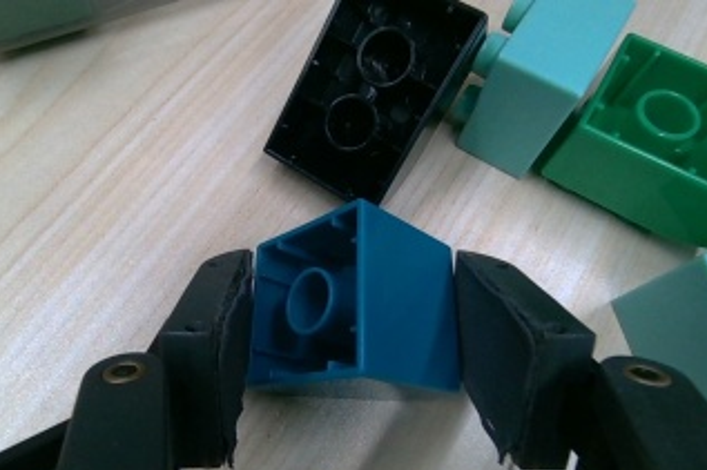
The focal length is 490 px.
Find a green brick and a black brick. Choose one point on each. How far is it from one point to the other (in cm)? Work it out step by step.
Green brick: pixel (688, 143), depth ≈ 11.1 cm
Black brick: pixel (375, 90), depth ≈ 11.1 cm
Gap across the image ≈ 7.3 cm
Depth gap = 11.1 - 11.1 = 0.0 cm
Total distance = sqrt(gap across the image^2 + depth gap^2) = sqrt(7.3^2 + 0.0^2) = 7.3 cm
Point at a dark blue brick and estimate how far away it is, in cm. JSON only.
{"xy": [375, 295], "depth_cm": 7.4}
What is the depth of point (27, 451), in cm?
6.3
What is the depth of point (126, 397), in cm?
6.1
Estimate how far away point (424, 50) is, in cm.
10.6
